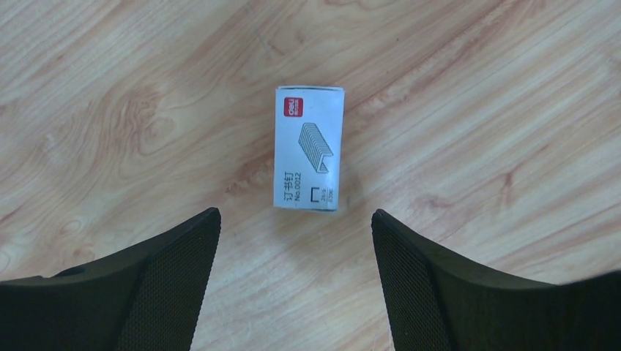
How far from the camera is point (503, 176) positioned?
16.0 cm

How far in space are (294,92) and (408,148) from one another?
0.064 metres

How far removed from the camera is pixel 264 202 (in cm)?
16.5

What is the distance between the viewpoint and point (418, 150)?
0.159 m

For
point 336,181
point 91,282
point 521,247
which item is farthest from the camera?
point 521,247

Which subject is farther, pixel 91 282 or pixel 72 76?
pixel 72 76

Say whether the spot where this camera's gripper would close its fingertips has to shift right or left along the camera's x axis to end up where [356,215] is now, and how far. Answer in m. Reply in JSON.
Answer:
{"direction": "right", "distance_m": 0.031}

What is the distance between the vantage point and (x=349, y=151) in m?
0.160

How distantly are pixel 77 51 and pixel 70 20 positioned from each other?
0.048ft

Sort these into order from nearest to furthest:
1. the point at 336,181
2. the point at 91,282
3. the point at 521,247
the point at 91,282 → the point at 336,181 → the point at 521,247

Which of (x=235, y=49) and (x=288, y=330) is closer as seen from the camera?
(x=235, y=49)

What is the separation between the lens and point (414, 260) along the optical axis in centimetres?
9.1

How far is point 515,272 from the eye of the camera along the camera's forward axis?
0.169 meters

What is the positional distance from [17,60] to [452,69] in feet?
0.702

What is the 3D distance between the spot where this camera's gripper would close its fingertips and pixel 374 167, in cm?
4.8

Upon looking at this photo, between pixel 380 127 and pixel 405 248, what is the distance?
0.246ft

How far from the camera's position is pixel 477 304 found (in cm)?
5.7

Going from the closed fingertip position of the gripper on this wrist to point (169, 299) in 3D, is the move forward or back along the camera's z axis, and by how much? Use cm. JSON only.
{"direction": "back", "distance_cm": 5.3}

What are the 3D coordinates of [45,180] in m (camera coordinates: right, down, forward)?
(-0.138, 0.004, 0.164)

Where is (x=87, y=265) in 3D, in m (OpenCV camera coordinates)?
(-0.056, 0.023, 0.079)

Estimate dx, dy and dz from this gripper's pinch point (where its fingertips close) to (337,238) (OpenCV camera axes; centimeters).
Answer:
(2.2, 1.5, 1.8)

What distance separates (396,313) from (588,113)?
0.142 meters

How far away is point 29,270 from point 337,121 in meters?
0.187

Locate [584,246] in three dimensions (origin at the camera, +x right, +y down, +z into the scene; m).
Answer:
(0.147, 0.039, 0.166)

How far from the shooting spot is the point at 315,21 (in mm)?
149

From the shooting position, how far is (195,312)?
11.9cm

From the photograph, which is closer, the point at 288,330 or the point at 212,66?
the point at 212,66
